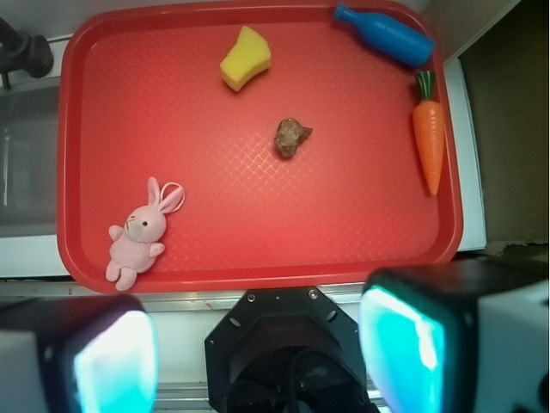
[request] Can you measure the spot at pixel (270,155) to the blue bottle at (386,37) (centimeters)? Number only.
[reply] 18.2
[request] The orange toy carrot at (428,142) — depth (centimeters)? Number only.
[reply] 29.7
[request] Depth of the blue bottle at (386,37) from the viewer (centimeters)? Number only.
[reply] 29.8
[request] What's the distance from my viewpoint to the red tray at (257,231) (centimeters)? Number only.
[reply] 30.7
[request] So how far away from us is the pink plush bunny at (141,231) in this picture (centimeters)? Number only.
[reply] 27.9
[request] Can you tell how far the yellow sponge-like wedge at (245,57) is from the camera (centimeters)? Number only.
[reply] 30.0
